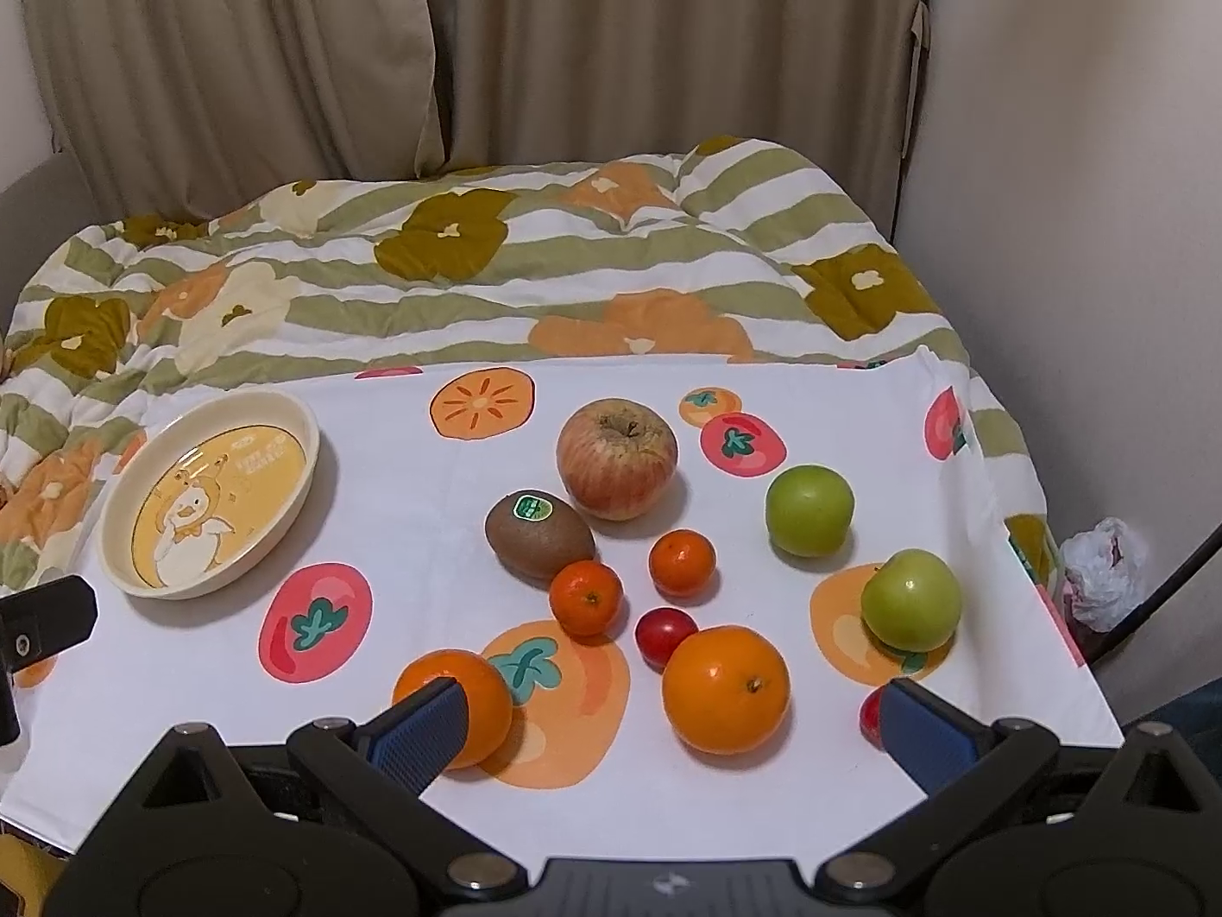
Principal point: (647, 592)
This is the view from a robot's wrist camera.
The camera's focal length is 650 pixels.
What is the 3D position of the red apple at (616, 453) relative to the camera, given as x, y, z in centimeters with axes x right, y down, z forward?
[-2.8, -4.2, 35.1]
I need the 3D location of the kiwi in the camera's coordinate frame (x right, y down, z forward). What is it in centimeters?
[-7.2, 0.1, 34.7]
